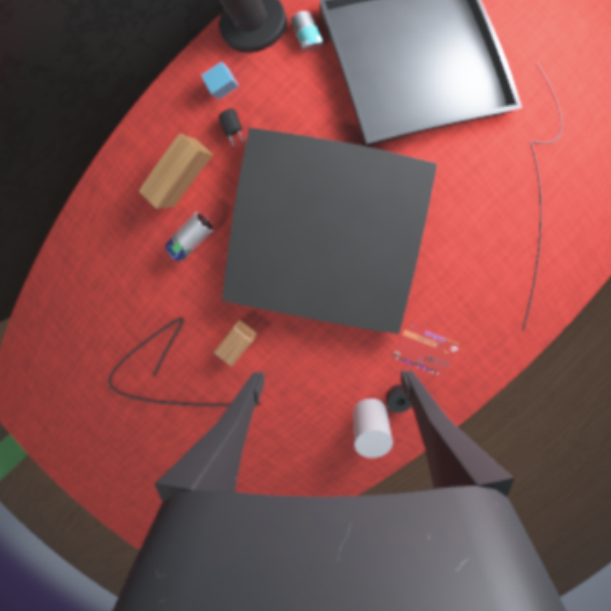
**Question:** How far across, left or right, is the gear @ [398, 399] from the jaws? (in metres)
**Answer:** right: 0.096 metres

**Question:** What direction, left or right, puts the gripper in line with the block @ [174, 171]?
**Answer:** left

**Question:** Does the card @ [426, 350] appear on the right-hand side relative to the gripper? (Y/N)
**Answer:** Y

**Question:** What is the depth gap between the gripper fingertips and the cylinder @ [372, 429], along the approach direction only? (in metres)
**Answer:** 0.219 metres

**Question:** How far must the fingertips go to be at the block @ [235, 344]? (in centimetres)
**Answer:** 31.7 centimetres

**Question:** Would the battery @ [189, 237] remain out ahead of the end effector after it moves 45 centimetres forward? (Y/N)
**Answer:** N

